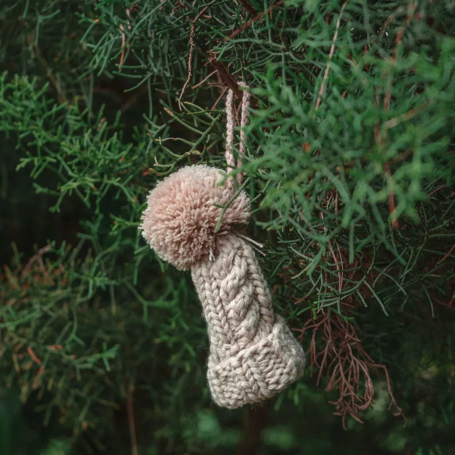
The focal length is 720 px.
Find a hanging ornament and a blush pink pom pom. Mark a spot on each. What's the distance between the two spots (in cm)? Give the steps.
Hanging ornament: pixel (224, 275), depth ≈ 37.1 cm
Blush pink pom pom: pixel (190, 214), depth ≈ 36.6 cm
Gap in the image plane ≈ 3.5 cm
Depth gap = 37.1 - 36.6 = 0.5 cm
Straight-line distance = √(gap in the image plane² + depth gap²) = √(3.5² + 0.5²) = 3.5 cm
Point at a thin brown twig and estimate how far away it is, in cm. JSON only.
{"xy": [191, 52], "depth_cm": 38.1}
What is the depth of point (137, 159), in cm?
49.9
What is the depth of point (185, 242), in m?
0.369
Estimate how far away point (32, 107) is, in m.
0.509
